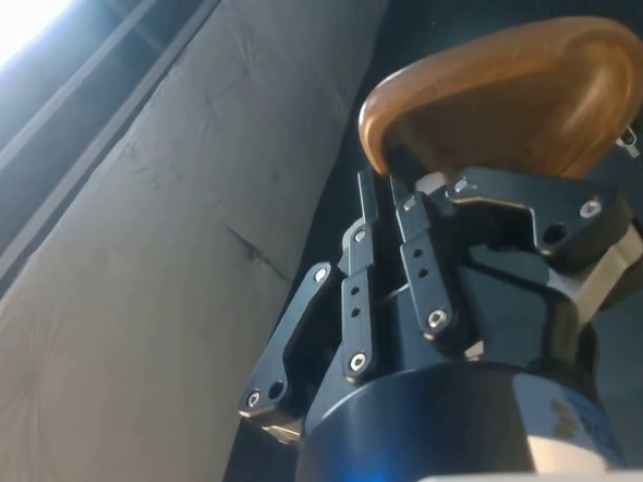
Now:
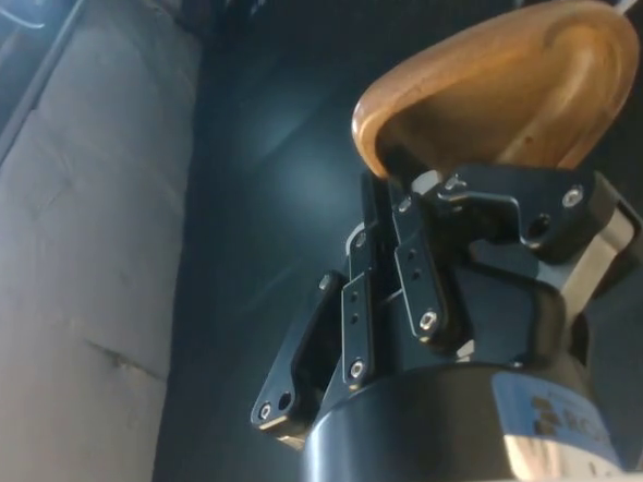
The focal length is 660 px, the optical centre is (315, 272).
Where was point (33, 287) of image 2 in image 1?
[193, 166]
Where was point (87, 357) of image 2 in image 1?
[226, 242]
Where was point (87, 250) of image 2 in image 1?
[248, 142]
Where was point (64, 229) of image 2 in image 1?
[232, 117]
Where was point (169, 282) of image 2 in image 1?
[315, 191]
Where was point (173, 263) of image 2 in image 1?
[324, 173]
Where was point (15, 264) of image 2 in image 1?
[182, 140]
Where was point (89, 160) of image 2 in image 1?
[270, 54]
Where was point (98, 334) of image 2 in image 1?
[240, 224]
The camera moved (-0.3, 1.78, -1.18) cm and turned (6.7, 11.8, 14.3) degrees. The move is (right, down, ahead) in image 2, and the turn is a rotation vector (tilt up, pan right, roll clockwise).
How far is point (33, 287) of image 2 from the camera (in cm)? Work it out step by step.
Same point in image 1: (193, 166)
Lens distortion: small
Without the rotation = (193, 166) rotated by (-6.7, -11.8, -14.3) degrees = (33, 292)
Parallax in y = 292 − 287 = 5 px, too small to triangulate
Estimated depth ≈ 213.6 cm
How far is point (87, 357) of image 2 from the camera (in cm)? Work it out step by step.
Same point in image 1: (226, 242)
Lens distortion: small
Without the rotation = (226, 242) rotated by (-6.7, -11.8, -14.3) degrees = (87, 361)
Parallax in y = 361 − 357 = 4 px, too small to triangulate
Estimated depth ≈ 216.4 cm
